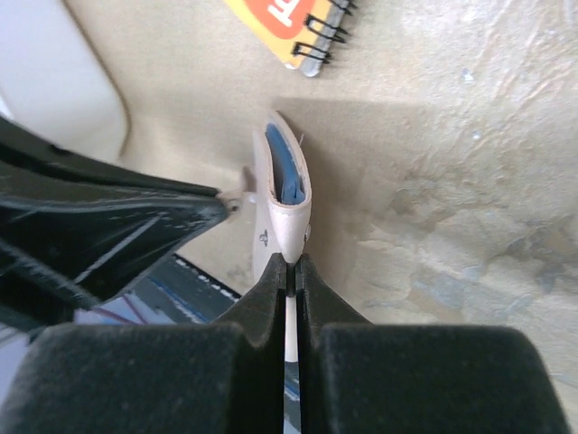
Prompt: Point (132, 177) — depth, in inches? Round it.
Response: 7 in.

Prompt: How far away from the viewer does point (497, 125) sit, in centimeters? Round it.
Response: 12 cm.

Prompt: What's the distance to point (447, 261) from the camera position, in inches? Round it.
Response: 6 in.

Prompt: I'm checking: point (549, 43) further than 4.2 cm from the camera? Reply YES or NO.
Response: YES.

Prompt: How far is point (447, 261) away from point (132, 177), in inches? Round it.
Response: 6 in.

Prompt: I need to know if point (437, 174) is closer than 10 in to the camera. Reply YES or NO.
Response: YES.

